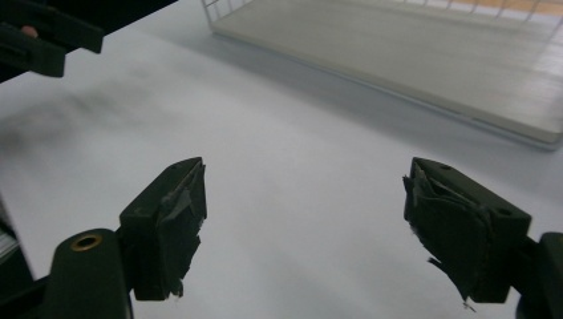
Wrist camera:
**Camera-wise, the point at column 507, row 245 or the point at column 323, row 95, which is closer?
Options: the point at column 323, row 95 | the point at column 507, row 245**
the point at column 507, row 245

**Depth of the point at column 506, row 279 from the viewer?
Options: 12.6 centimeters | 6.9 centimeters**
6.9 centimeters

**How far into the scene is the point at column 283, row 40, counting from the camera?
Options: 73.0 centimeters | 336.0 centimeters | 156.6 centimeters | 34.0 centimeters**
34.0 centimeters

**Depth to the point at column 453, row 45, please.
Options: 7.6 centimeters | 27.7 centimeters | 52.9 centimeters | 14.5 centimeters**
27.7 centimeters

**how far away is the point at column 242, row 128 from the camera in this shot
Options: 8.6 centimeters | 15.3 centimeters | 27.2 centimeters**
27.2 centimeters

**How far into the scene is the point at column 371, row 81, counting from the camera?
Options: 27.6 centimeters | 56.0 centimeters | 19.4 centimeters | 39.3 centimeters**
27.6 centimeters

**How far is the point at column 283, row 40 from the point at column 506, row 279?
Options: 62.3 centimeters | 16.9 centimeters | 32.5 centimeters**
32.5 centimeters

